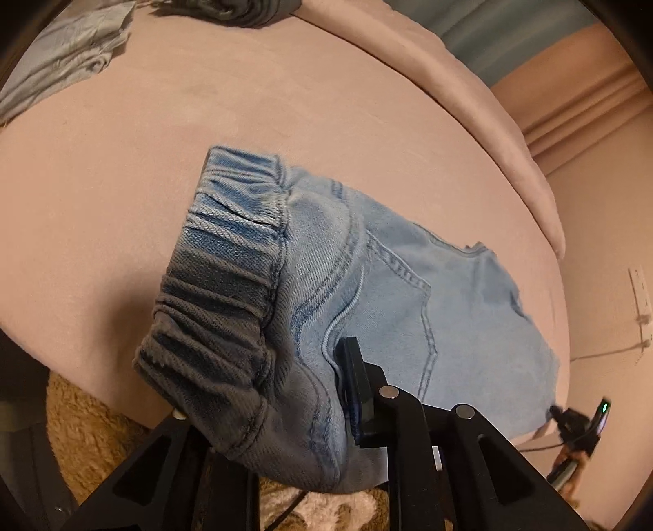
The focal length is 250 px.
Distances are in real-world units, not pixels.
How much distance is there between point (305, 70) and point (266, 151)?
0.180 meters

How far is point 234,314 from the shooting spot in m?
0.089

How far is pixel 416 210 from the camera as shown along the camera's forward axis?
0.767 ft

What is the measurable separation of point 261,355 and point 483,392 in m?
0.246

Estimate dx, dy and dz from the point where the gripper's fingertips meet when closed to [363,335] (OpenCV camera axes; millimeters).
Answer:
(23, -2, 18)

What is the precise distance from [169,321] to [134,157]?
12.5cm

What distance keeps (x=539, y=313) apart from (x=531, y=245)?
0.653 ft

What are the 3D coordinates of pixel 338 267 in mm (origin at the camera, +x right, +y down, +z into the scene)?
(6, -6, 128)

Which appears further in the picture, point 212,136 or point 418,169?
point 418,169

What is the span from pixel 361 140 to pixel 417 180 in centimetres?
7.7

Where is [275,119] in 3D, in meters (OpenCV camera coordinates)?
(-0.043, -0.136, 0.182)

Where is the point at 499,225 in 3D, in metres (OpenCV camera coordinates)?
(0.304, -0.096, 0.365)

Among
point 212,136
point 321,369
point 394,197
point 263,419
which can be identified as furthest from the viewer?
point 394,197

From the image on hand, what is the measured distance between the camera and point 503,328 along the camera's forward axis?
0.860 feet

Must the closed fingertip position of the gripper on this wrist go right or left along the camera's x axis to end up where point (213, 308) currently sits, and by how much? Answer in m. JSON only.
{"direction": "left", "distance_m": 0.040}

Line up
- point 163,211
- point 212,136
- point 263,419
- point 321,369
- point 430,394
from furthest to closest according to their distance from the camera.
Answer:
point 430,394, point 212,136, point 163,211, point 321,369, point 263,419

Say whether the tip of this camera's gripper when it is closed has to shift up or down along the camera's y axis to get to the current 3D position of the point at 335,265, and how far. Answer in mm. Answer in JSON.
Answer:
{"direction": "up", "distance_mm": 42}

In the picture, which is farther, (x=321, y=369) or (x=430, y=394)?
(x=430, y=394)

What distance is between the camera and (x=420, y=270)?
0.195 m

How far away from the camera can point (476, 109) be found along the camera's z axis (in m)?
0.431

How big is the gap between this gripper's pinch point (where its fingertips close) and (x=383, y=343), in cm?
4.5

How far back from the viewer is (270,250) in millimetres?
107

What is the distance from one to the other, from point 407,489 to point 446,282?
0.654 feet

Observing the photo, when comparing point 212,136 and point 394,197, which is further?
point 394,197

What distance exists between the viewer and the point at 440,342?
0.190 metres

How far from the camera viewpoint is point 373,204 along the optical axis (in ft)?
0.597

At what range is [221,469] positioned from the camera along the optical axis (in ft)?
0.163
